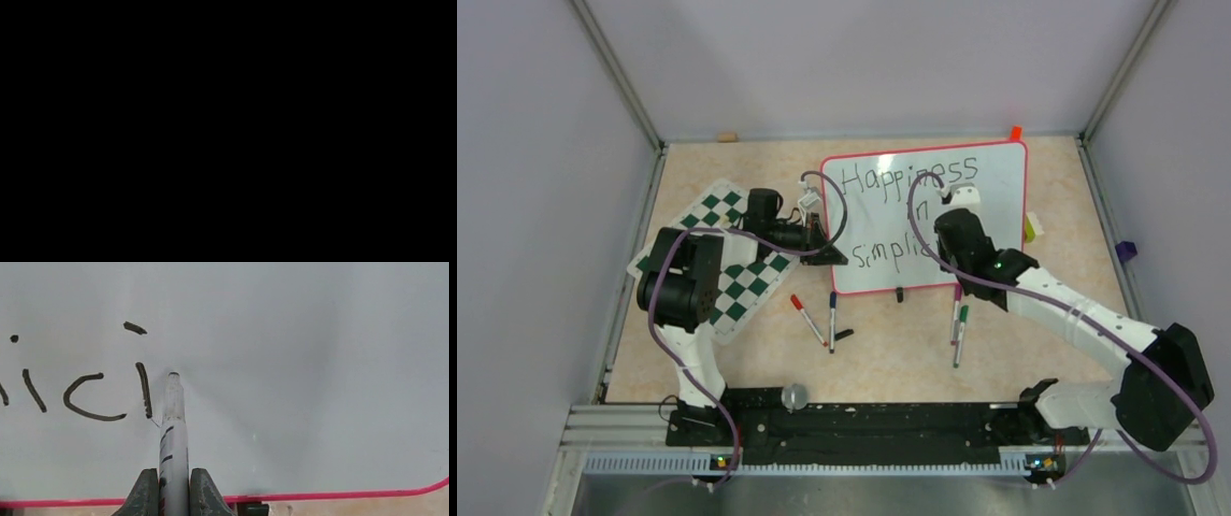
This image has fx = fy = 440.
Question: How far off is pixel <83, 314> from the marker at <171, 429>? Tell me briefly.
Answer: Roughly 6 cm.

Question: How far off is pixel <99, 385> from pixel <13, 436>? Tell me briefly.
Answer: Roughly 5 cm.

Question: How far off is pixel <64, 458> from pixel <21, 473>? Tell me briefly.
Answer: Roughly 3 cm.

